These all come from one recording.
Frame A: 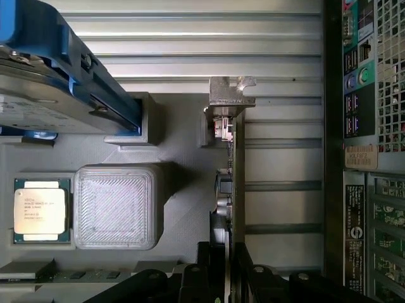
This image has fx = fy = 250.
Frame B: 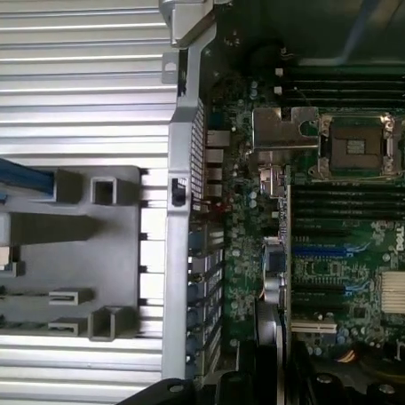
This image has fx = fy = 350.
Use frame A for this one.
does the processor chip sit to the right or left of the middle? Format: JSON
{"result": "left"}
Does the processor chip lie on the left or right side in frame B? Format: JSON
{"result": "right"}
